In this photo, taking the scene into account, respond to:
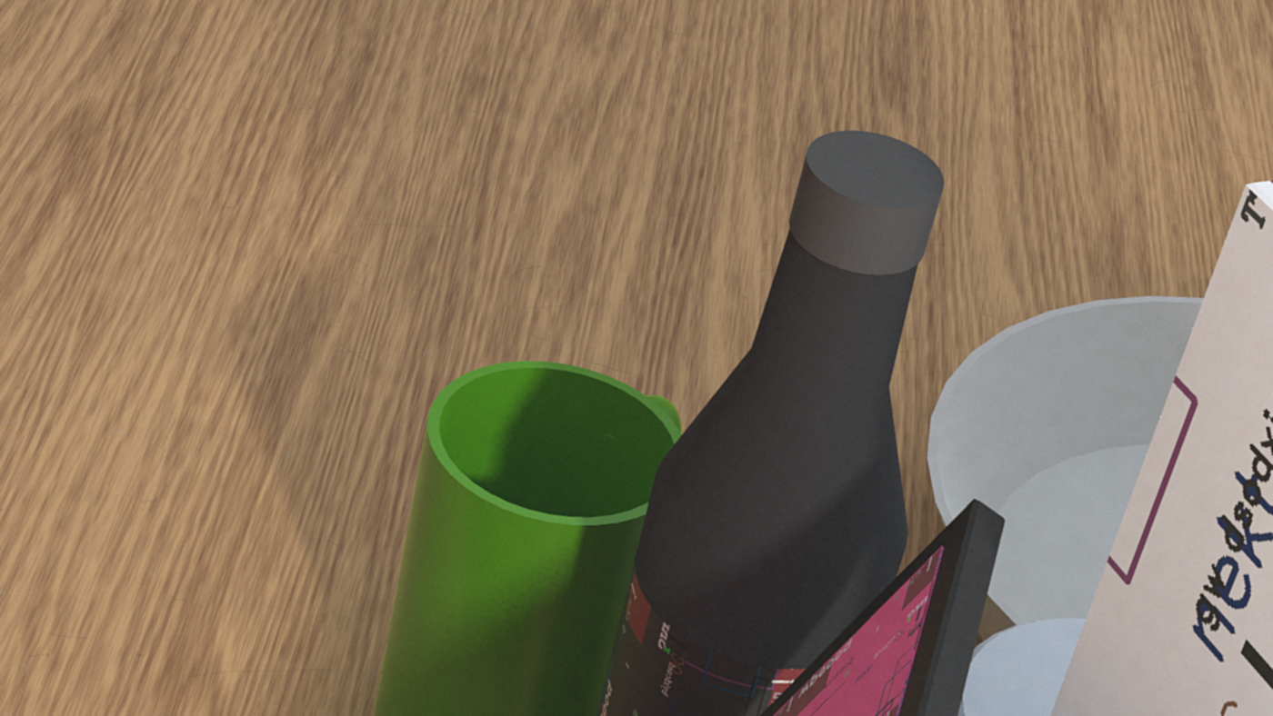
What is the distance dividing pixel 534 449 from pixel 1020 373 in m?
0.211

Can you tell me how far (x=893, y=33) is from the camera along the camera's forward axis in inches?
45.45

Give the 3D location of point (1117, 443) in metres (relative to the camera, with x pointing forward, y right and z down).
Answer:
(0.939, 0.159, 0.028)

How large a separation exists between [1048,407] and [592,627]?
0.252 meters

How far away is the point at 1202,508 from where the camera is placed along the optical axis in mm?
495

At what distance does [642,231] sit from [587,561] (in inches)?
12.17

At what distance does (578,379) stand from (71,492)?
0.171 metres

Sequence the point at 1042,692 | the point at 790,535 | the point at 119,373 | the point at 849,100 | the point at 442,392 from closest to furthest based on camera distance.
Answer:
the point at 790,535
the point at 1042,692
the point at 442,392
the point at 119,373
the point at 849,100

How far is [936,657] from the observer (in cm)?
53.7

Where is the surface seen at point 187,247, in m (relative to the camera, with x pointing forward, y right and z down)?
(0.939, -0.148, -0.036)

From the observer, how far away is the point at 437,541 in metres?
0.716

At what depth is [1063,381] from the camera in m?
0.924

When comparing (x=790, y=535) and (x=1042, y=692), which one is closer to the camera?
(x=790, y=535)

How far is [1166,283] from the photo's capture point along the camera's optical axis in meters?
1.037

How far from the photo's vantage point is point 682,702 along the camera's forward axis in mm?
657

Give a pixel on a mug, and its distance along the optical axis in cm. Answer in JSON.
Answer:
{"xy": [508, 568], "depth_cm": 70.6}

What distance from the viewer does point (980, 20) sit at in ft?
3.865

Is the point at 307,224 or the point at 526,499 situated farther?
the point at 307,224
